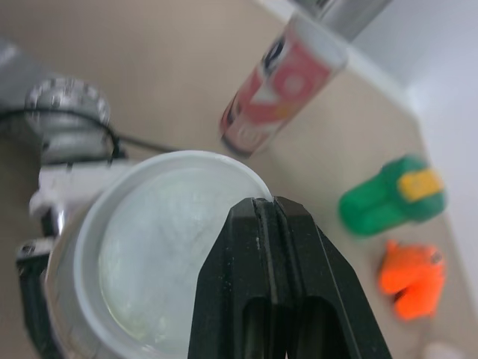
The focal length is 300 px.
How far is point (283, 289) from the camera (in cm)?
6.0
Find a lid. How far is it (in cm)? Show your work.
Position in the image: (150, 232)
Edge pixels: (105, 343), (208, 153)
Apparent span = √((208 − 105)² + (343 − 153)²) = 216 px
Physical span ≈ 6.8 cm
Depth = focal length × physical span ÷ apparent span = 300 × 6.8 ÷ 216 = 9.4 cm
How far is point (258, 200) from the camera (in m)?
0.095
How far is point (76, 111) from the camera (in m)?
0.206
